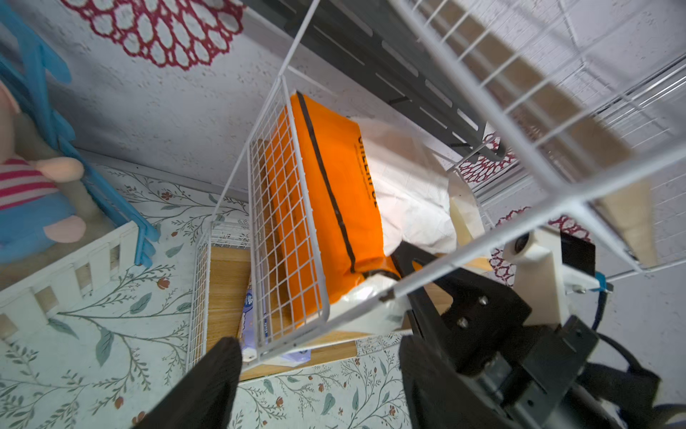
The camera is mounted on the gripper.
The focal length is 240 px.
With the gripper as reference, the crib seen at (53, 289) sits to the left.
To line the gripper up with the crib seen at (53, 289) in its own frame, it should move 27 cm to the left and 8 cm down.
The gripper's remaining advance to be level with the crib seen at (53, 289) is 12 cm.
